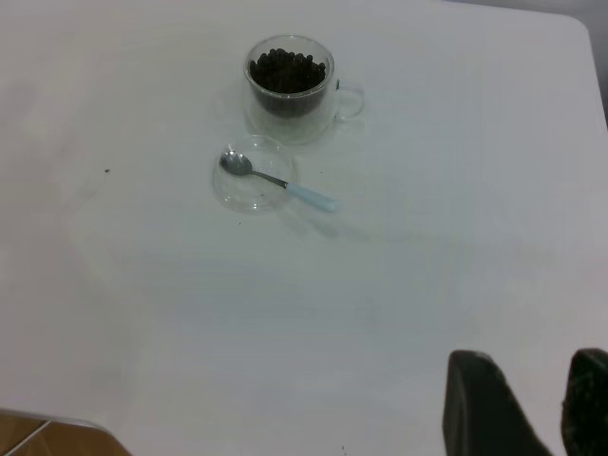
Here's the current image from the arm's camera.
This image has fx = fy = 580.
| farther target (pixel column 503, row 62, pixel column 531, row 258) | Pixel column 503, row 62 |
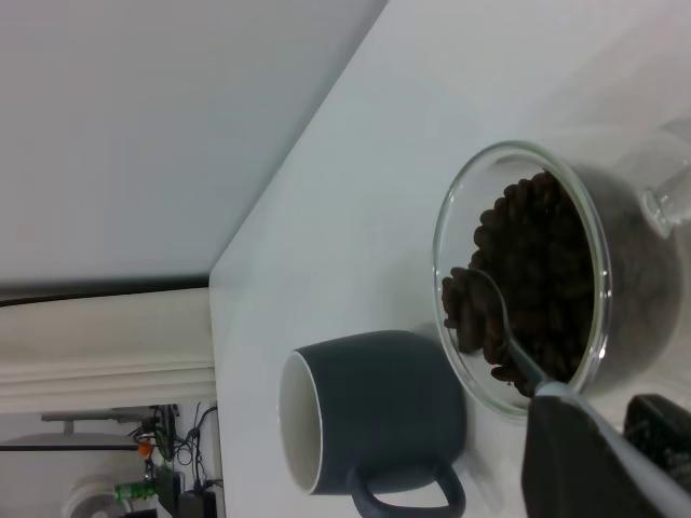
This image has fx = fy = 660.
| farther target (pixel column 57, row 281, pixel column 638, row 75) | Pixel column 57, row 281 |
